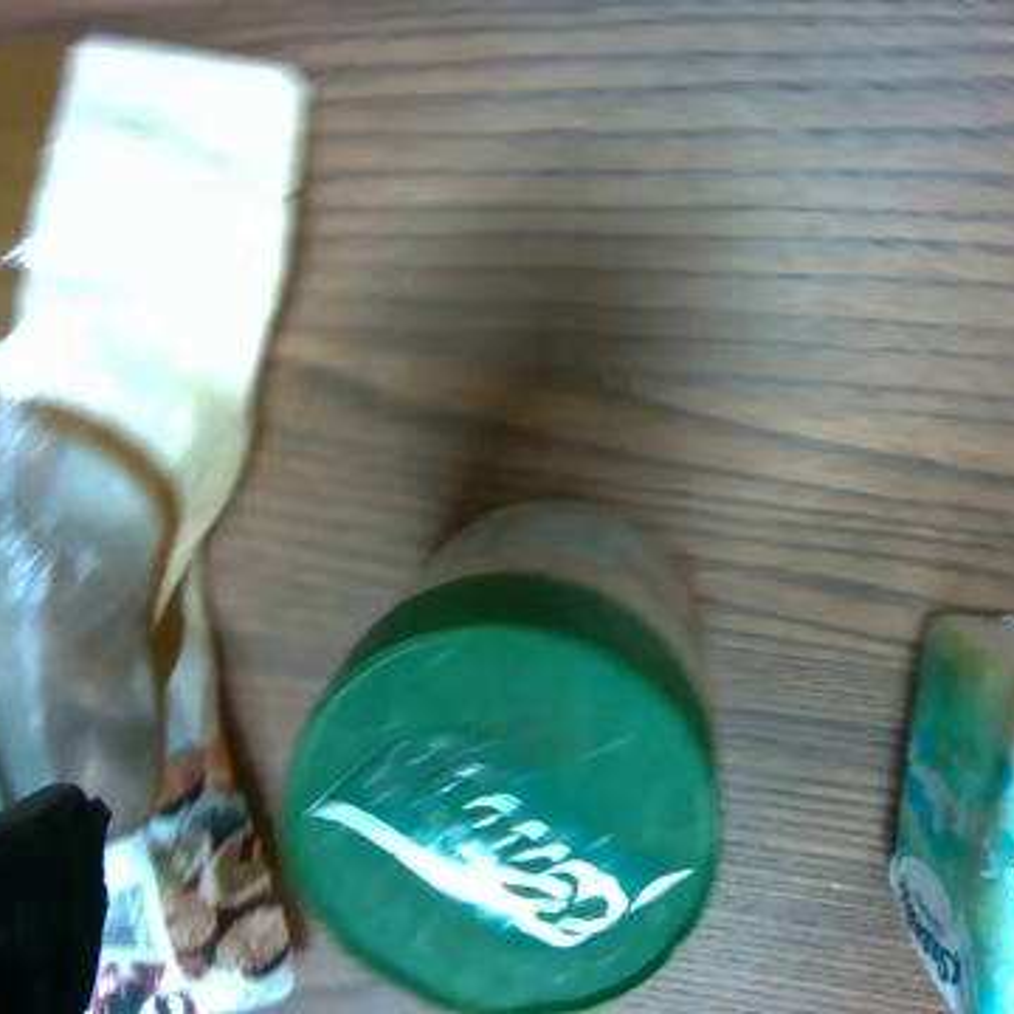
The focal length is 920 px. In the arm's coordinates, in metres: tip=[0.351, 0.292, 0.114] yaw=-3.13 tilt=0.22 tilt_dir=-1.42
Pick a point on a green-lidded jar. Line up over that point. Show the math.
Green-lidded jar: pixel (505, 821)
Spot straight below the gripper: (594, 733)
Gap right in the image ≈ -0.012 m
Gap up in the image ≈ -0.012 m
Image right, in the arm's axes = (cos(yaw), sin(yaw)) = (cos(-3.13), sin(-3.13)) = (-1.000, -0.012)
Image up, in the arm's axes = (-sin(yaw), cos(yaw)) = (0.012, -1.000)
Move = gap right × image right + gap up × image up = -0.012 × (-1.000, -0.012) + (-0.012) × (0.012, -1.000) = (0.012, 0.012) m
Target = tip + move = (0.351, 0.292) + (0.012, 0.012) = (0.363, 0.304) m
Length of the move = √(0.012² + 0.012²) = 0.017 m
Lined up before the move (within 0.02 m)? 0.017 < 0.02, so yes
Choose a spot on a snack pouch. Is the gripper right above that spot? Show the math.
Snack pouch: pixel (12, 201)
Spot straight below the gripper: (594, 733)
Gap right in the image ≈ -0.111 m
Gap up in the image ≈ 0.073 m
Image right, in the arm's axes = (cos(yaw), sin(yaw)) = (cos(-3.13), sin(-3.13)) = (-1.000, -0.012)
Image up, in the arm's axes = (-sin(yaw), cos(yaw)) = (0.012, -1.000)
Move = gap right × image right + gap up × image up = -0.111 × (-1.000, -0.012) + 0.073 × (0.012, -1.000) = (0.112, -0.072) m
Target = tip + move = (0.351, 0.292) + (0.112, -0.072) = (0.463, 0.220) m
Length of the move = √(0.112² + (-0.072)²) = 0.133 m
Lined up (within 0.02 m)? 0.133 ≥ 0.02, so no
